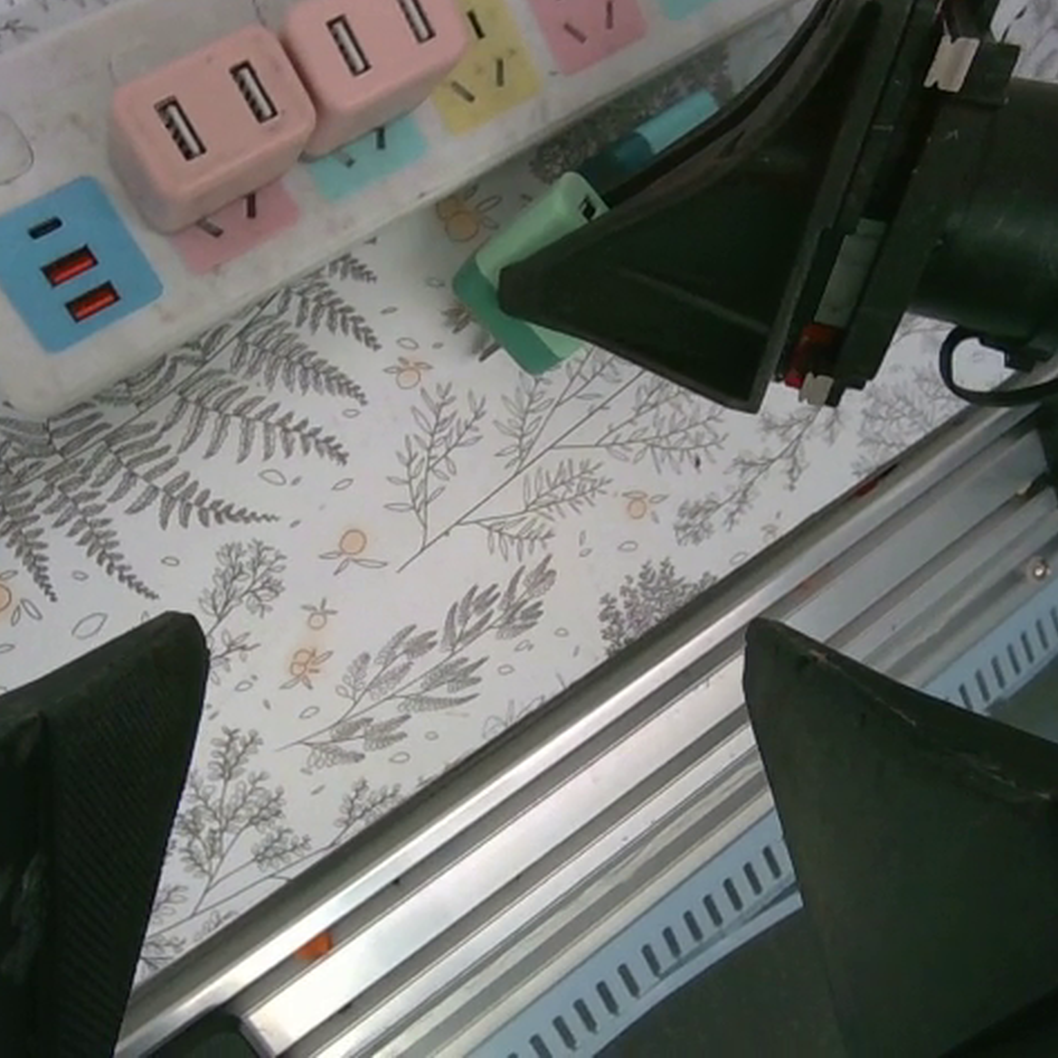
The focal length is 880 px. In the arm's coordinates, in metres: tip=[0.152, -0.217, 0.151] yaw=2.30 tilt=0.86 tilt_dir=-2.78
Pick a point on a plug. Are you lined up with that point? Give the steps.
Plug: at (211, 128)
Going straight down, the gripper lands at: (306, 548)
Error right in the picture: about -0.034 m
Error up in the picture: about 0.100 m
Picture right, in the arm's axes = (cos(yaw), sin(yaw)) = (cos(2.30), sin(2.30)) = (-0.666, 0.746)
Picture up, in the arm's axes = (-sin(yaw), cos(yaw)) = (-0.746, -0.666)
Move = error right * picture right + error up * picture up = -0.034 * (-0.666, 0.746) + 0.100 * (-0.746, -0.666) = (-0.052, -0.092) m
Goal = tip + move = (0.152, -0.217) + (-0.052, -0.092) = (0.100, -0.309) m
Length of the move = sqrt((-0.052)^2 + (-0.092)^2) = 0.106 m
Lined up (within 0.02 m)? 0.106 >= 0.02, so no
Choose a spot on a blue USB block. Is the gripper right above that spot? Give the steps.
Blue USB block: at (61, 253)
Going straight down, the gripper lands at: (306, 548)
Error right in the picture: about -0.067 m
Error up in the picture: about 0.081 m
Picture right, in the arm's axes = (cos(yaw), sin(yaw)) = (cos(2.30), sin(2.30)) = (-0.666, 0.746)
Picture up, in the arm's axes = (-sin(yaw), cos(yaw)) = (-0.746, -0.666)
Move = error right * picture right + error up * picture up = -0.067 * (-0.666, 0.746) + 0.081 * (-0.746, -0.666) = (-0.016, -0.104) m
Goal = tip + move = (0.152, -0.217) + (-0.016, -0.104) = (0.136, -0.321) m
Length of the move = sqrt((-0.016)^2 + (-0.104)^2) = 0.105 m
Lined up (within 0.02 m)? 0.105 >= 0.02, so no
